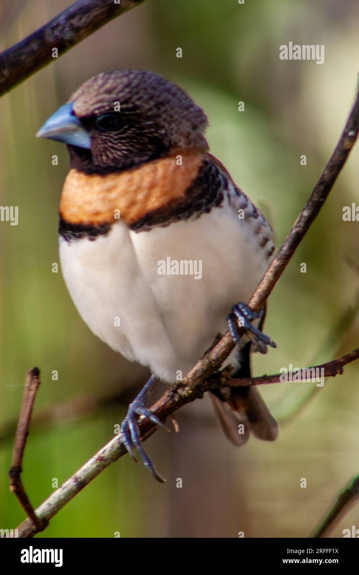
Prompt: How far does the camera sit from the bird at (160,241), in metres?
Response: I'd say 0.218 metres.

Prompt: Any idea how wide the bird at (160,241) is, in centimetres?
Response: About 5.0 centimetres across.

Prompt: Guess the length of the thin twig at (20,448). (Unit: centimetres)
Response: Roughly 3.1 centimetres.

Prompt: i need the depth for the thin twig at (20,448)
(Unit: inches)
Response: I'd say 7.2 inches.

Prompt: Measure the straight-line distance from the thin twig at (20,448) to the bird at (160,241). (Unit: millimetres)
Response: Roughly 60 millimetres in a straight line.

